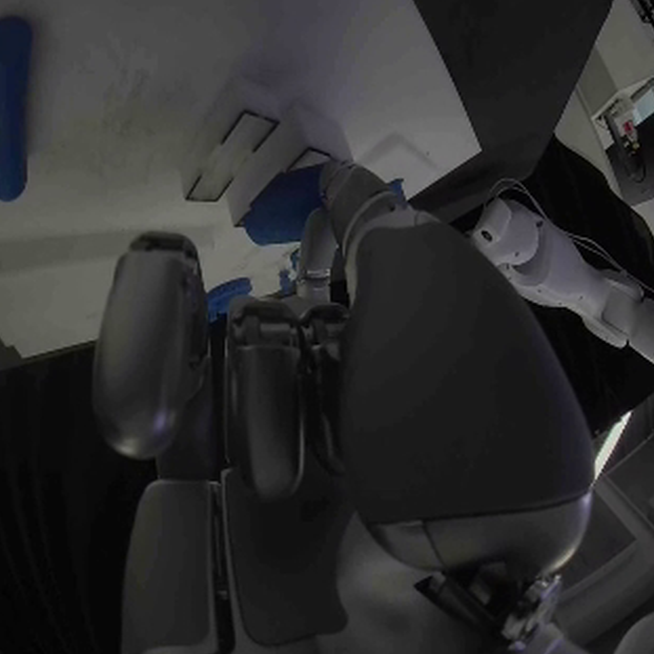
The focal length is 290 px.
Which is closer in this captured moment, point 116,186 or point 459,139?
point 116,186

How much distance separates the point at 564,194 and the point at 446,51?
131.5 cm

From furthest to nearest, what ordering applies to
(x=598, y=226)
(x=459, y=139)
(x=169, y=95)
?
(x=598, y=226) > (x=459, y=139) > (x=169, y=95)

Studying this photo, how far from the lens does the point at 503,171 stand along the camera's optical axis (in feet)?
1.21

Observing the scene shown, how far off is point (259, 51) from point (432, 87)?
0.10m

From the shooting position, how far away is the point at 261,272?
33.8cm

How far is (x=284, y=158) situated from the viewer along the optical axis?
0.387ft

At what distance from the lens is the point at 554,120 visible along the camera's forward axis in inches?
9.33

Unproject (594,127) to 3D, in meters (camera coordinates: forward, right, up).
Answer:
(0.849, 1.336, 0.761)

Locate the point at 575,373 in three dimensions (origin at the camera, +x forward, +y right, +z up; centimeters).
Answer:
(101.1, 114.9, -22.6)

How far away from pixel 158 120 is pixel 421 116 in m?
0.15

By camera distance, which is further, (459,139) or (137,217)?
(459,139)

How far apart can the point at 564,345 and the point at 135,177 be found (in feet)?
4.84

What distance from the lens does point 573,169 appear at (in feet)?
2.90

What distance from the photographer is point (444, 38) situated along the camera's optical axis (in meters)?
0.10

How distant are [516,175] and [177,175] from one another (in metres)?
0.56

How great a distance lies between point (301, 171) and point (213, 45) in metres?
0.06

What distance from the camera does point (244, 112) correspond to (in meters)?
0.09

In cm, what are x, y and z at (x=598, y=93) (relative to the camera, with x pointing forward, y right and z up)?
(74.4, 129.7, 85.7)

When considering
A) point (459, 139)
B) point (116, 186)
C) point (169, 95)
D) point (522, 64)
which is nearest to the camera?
point (169, 95)

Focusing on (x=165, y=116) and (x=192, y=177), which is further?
(x=192, y=177)

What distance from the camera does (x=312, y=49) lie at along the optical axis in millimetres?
85

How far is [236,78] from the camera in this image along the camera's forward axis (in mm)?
85
